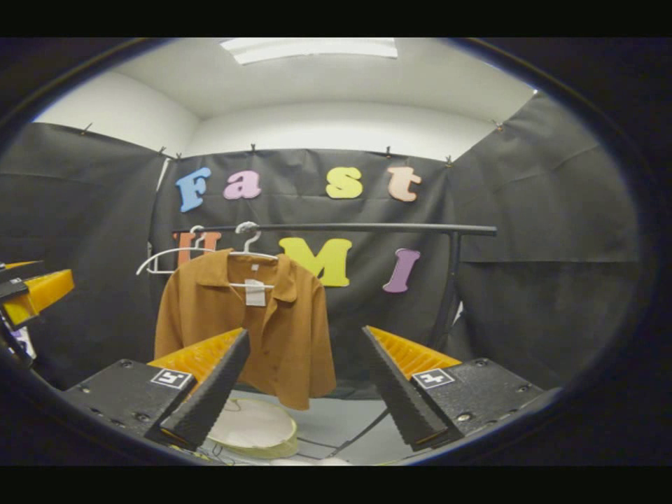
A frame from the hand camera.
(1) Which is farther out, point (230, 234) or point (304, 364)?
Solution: Point (230, 234).
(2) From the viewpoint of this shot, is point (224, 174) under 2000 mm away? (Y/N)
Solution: Y.
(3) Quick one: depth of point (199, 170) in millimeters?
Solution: 934 mm.
